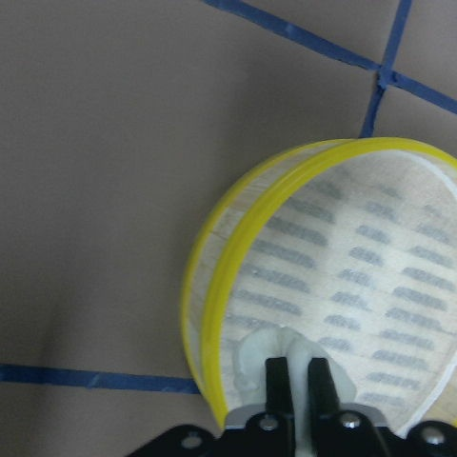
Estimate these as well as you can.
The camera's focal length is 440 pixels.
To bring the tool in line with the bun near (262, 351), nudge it left.
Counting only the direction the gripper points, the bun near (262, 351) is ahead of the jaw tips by 0.009 meters.
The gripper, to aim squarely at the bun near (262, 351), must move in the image up.
